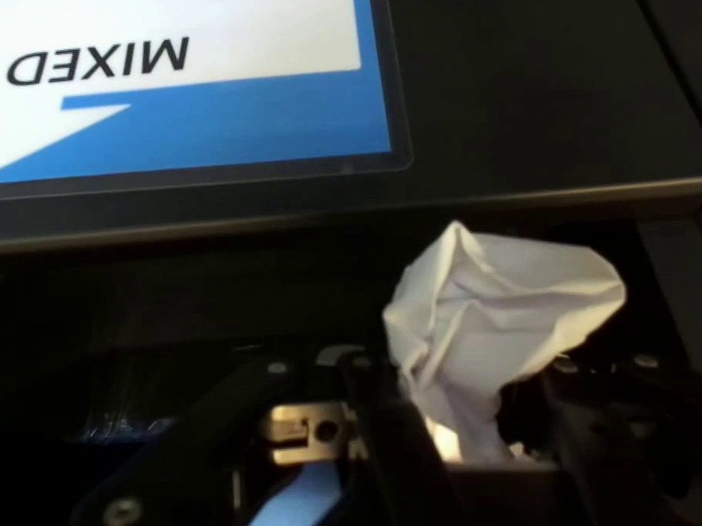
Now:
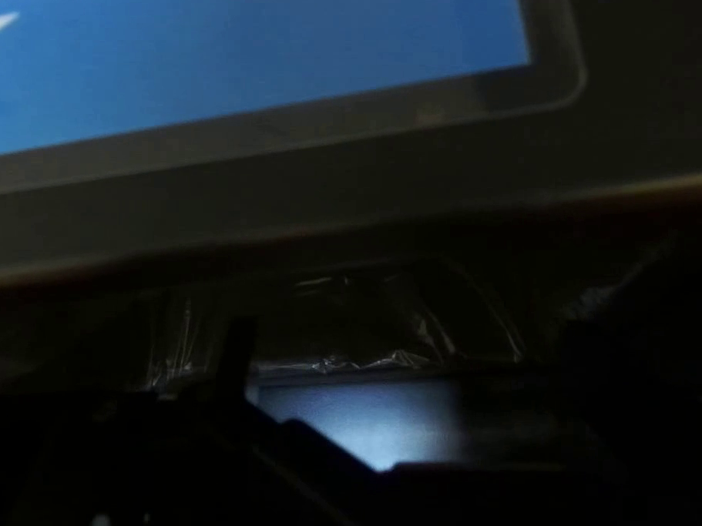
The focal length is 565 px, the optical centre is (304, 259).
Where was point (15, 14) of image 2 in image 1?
[129, 105]
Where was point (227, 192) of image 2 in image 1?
[248, 197]
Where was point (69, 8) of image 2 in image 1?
[162, 104]
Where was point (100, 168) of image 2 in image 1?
[179, 182]
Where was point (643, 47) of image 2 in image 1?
[436, 149]
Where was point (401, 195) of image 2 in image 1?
[332, 202]
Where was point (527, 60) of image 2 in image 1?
[390, 150]
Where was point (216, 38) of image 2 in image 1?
[244, 127]
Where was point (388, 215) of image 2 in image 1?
[326, 210]
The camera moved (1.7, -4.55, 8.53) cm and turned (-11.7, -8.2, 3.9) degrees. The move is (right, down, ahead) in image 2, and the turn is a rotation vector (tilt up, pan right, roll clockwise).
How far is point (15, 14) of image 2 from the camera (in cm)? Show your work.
Same point in image 1: (129, 105)
Lens distortion: small
With the camera's turn undone = (129, 105) rotated by (11.7, 8.2, -3.9) degrees = (190, -9)
Disparity in x = 190 - 15 = 175 px
Pixels from centre = 190 - 304 = -114 px
Depth = (focal length * move right - pixels from centre * move ahead) / disparity = (565 * 1.7 - (-114) * 8.53) / 175 = (960.5 - (-972.42)) / 175 = 1932.92 / 175 = 11.0 cm
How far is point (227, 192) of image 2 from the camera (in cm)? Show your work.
Same point in image 1: (248, 197)
Lens distortion: small
With the camera's turn undone = (248, 197) rotated by (11.7, 8.2, -3.9) degrees = (320, 78)
Disparity in y = 78 - 192 = -114 px
Pixels from centre = 78 - 259 = -181 px
Depth = (focal length * move down - pixels from centre * move ahead) / disparity = (565 * (-4.55) - (-181) * 8.53) / (-114) = (-2570.75 - (-1543.93)) / (-114) = -1026.82 / (-114) = 9.0 cm
